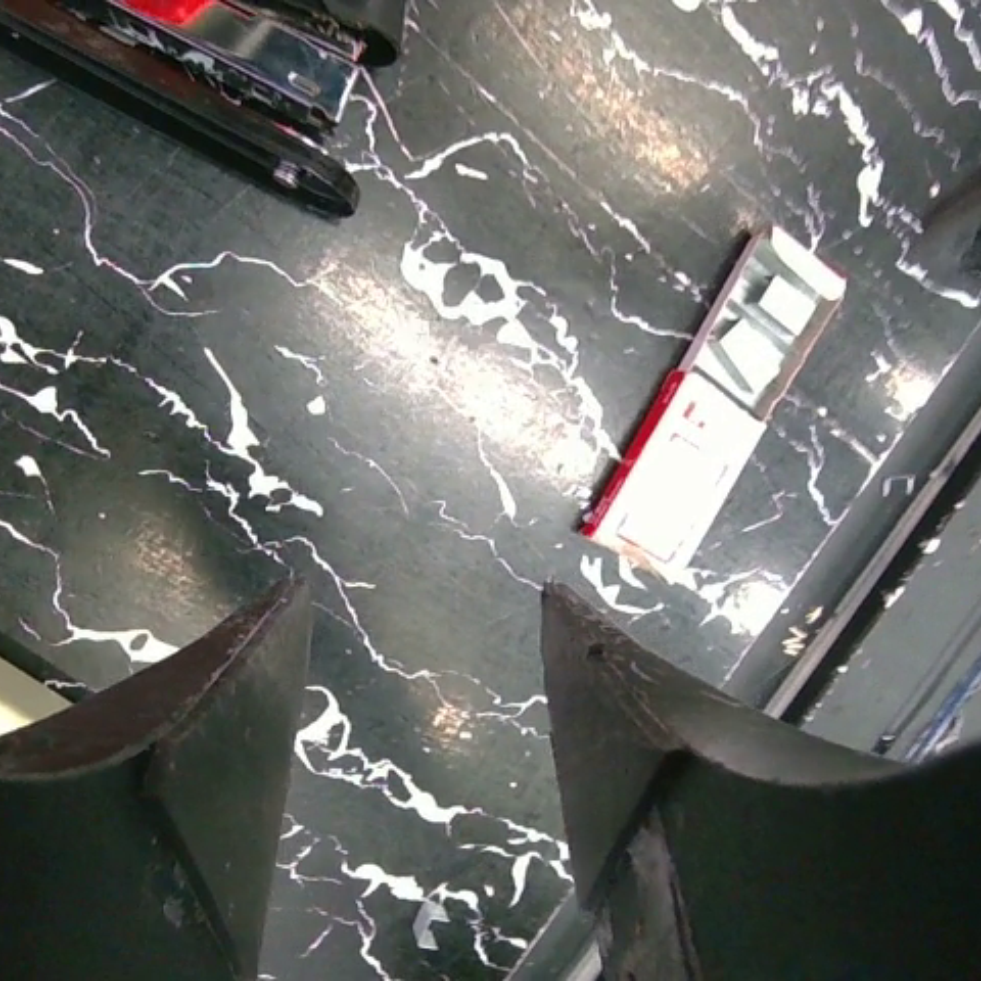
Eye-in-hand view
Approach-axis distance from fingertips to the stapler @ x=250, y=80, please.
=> The forward offset of the stapler @ x=250, y=80 from the gripper's fingertips along the approach axis is 14.5 cm.
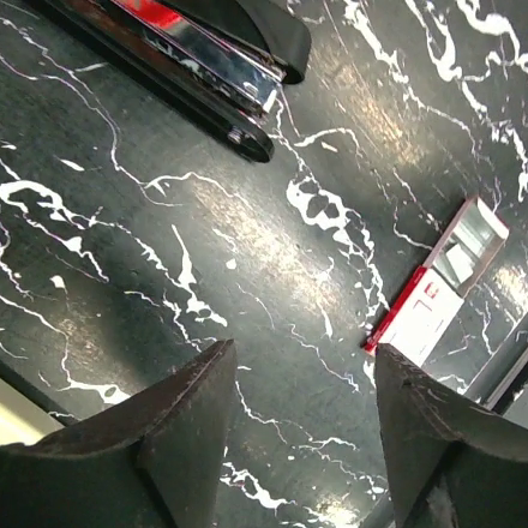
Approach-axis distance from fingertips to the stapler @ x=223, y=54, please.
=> The forward offset of the stapler @ x=223, y=54 from the gripper's fingertips along the approach axis is 15.4 cm.
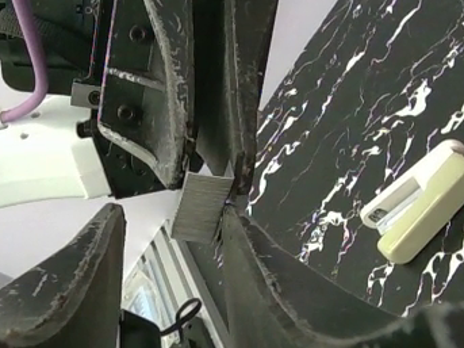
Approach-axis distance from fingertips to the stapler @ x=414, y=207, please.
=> The forward offset of the stapler @ x=414, y=207 from the gripper's fingertips along the approach axis is 15.5 cm.
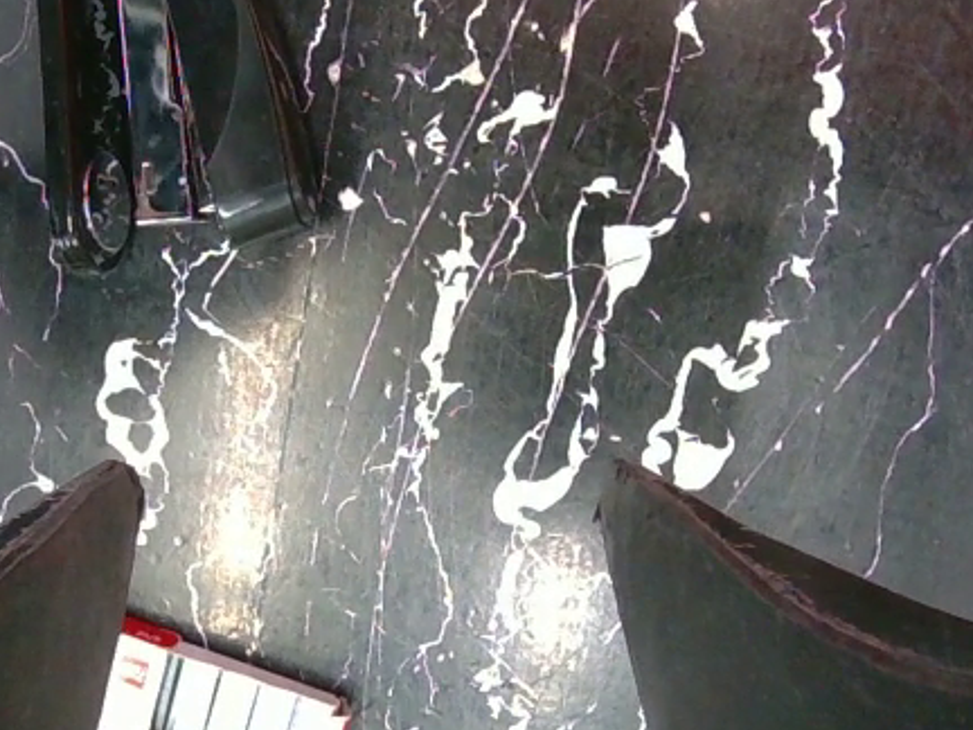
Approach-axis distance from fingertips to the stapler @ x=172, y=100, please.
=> The forward offset of the stapler @ x=172, y=100 from the gripper's fingertips along the approach axis is 13.2 cm.
